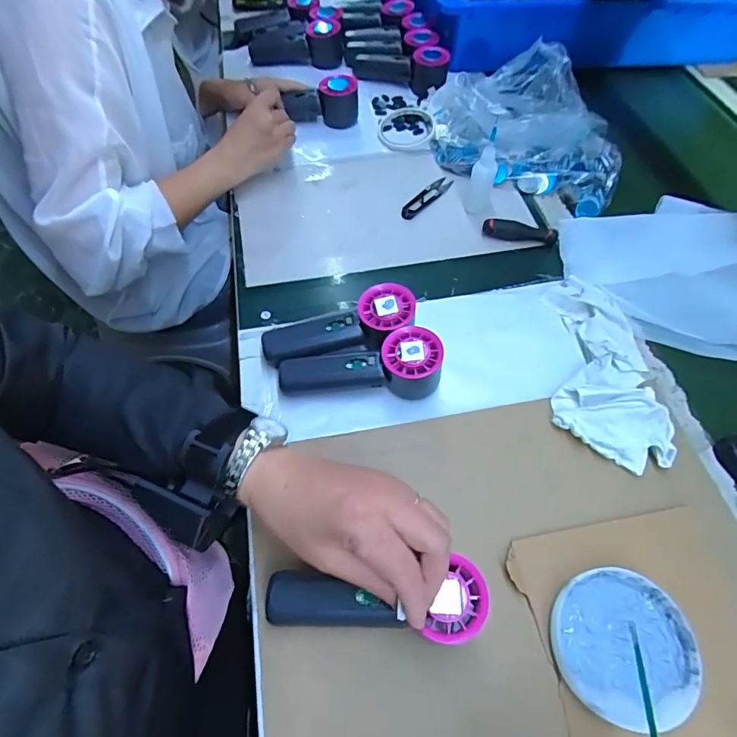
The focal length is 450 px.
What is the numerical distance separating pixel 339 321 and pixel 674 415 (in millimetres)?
347

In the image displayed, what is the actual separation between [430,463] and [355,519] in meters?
0.167

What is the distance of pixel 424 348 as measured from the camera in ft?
1.391

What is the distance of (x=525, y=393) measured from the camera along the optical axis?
455mm

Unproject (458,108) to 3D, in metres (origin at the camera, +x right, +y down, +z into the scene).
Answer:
(0.128, -0.371, 0.648)

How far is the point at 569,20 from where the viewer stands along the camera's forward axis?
2.494 ft

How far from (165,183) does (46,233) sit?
0.150 metres

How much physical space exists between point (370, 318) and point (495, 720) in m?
0.338

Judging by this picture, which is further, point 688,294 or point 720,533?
point 688,294

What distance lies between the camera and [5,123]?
48.1 cm

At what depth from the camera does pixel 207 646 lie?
1.326 ft

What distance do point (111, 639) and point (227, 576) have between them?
0.239 meters

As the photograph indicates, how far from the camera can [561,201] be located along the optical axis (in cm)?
62.4

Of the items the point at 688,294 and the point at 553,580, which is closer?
the point at 553,580

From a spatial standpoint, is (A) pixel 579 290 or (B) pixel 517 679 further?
(A) pixel 579 290

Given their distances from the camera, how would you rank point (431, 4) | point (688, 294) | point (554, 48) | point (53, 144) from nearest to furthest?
point (53, 144) → point (688, 294) → point (554, 48) → point (431, 4)

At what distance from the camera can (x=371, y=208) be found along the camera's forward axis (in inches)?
23.82

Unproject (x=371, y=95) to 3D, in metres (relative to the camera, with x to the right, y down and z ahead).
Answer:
(0.005, -0.467, 0.774)

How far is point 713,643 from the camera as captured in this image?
0.345 m

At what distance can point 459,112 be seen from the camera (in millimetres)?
652

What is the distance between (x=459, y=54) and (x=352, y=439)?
769 mm

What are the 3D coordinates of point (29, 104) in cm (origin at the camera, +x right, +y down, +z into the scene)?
(-33.0, -25.7, 44.1)

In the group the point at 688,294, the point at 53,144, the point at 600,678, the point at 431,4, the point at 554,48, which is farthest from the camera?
the point at 431,4
